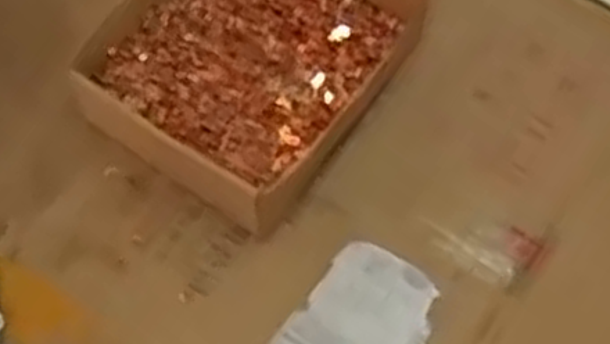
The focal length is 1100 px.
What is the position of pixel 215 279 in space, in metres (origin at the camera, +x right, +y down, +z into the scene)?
(-0.062, 0.073, 0.754)

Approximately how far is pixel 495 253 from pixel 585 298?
6.6 centimetres

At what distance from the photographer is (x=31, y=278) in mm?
746

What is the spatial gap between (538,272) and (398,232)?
0.10 meters

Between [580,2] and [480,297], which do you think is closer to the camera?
[480,297]

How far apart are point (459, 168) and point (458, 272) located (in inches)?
3.12

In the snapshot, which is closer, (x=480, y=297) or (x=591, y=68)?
(x=480, y=297)

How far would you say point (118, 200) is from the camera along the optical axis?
778mm

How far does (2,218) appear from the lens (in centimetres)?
76.7

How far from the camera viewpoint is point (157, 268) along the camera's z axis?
756 mm

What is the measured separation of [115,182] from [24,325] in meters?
0.12

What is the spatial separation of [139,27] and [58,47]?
0.287ft

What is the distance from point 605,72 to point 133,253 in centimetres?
37.0

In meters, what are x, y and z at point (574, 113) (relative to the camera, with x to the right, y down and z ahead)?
(0.196, -0.043, 0.810)

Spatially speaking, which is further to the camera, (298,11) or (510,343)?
(298,11)

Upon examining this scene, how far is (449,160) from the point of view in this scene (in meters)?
0.80

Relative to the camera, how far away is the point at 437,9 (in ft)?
2.75

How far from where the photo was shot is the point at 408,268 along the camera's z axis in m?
0.76

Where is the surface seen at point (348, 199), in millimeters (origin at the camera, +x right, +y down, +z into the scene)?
(31, 19, 782)

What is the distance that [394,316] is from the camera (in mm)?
747

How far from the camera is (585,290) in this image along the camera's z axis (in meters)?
0.75
